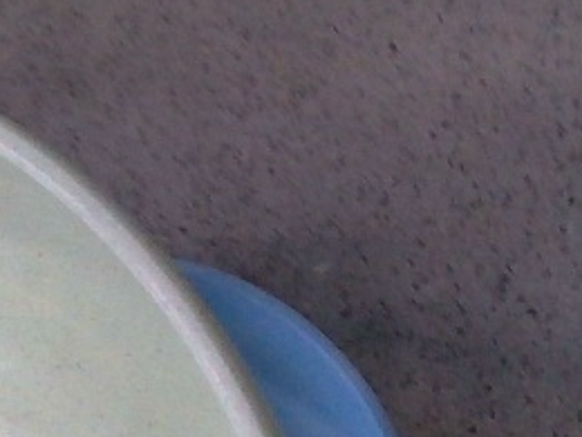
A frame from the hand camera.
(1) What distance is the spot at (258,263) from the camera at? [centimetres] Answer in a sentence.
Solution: The estimated depth of the spot at (258,263) from the camera is 23 cm.
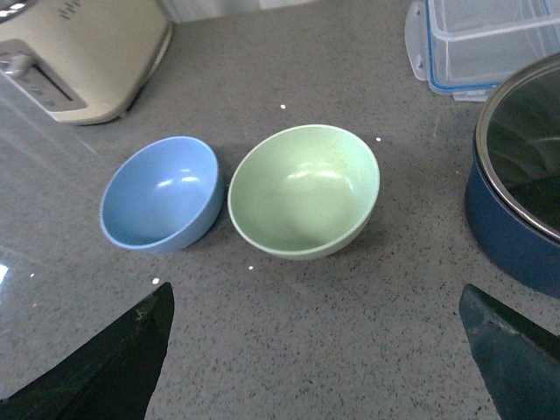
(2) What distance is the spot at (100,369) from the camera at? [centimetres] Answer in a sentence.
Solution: The estimated depth of the spot at (100,369) from the camera is 7 cm.
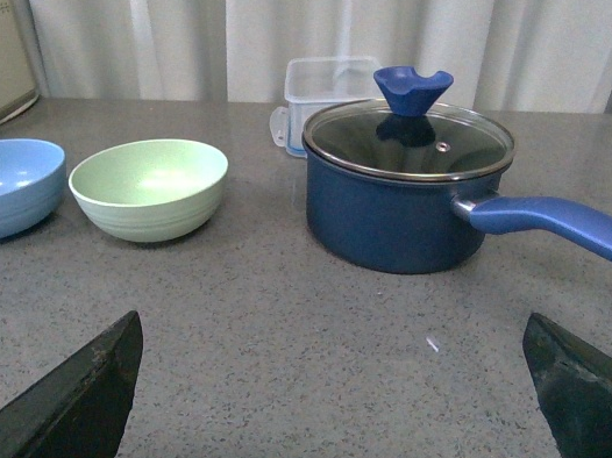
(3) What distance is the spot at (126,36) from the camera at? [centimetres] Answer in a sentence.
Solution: The estimated depth of the spot at (126,36) from the camera is 71 cm.
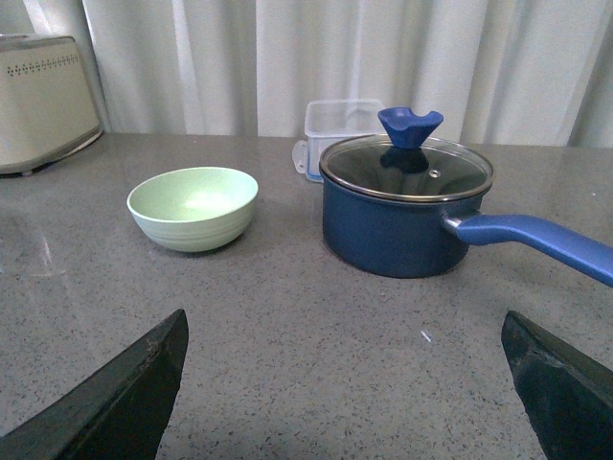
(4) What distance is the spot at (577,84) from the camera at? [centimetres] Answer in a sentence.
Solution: The estimated depth of the spot at (577,84) from the camera is 65 cm.
